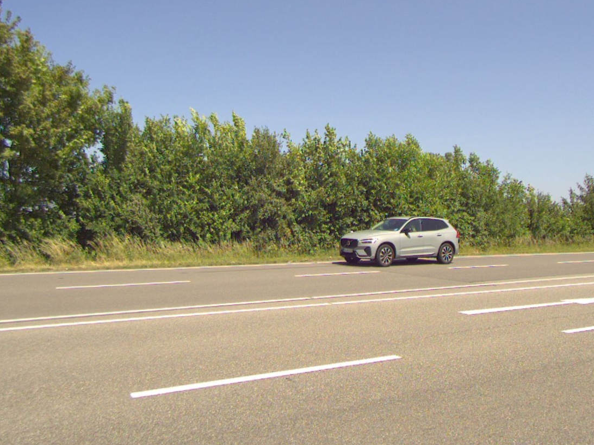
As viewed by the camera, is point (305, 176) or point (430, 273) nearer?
point (430, 273)

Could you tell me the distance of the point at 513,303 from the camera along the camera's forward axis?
9661 millimetres

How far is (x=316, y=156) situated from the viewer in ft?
84.8

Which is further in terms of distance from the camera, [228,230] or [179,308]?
[228,230]

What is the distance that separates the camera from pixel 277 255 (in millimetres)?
20538

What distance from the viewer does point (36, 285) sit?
1104 cm

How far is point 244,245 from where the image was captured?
2076cm

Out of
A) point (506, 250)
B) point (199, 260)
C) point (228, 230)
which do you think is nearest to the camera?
point (199, 260)

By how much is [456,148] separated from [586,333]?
90.0 ft

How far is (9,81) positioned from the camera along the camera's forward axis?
17.0 meters

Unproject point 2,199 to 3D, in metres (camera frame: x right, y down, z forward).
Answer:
(-10.00, -0.74, 18.03)

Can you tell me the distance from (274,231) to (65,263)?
9.79m

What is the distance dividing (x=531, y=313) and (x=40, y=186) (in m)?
16.6

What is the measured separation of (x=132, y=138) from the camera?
22241 millimetres

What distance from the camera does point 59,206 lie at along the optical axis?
20.6m

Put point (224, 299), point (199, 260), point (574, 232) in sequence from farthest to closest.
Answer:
point (574, 232), point (199, 260), point (224, 299)

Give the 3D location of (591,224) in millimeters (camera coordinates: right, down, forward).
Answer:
(19762, 97, 36208)

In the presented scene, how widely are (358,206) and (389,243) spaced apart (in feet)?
27.5

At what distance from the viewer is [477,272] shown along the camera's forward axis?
584 inches

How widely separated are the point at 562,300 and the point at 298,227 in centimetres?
1496

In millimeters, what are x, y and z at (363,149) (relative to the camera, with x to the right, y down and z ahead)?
(3350, -3566, 27277)

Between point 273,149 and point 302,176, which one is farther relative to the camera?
point 302,176

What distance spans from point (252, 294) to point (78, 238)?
1218cm
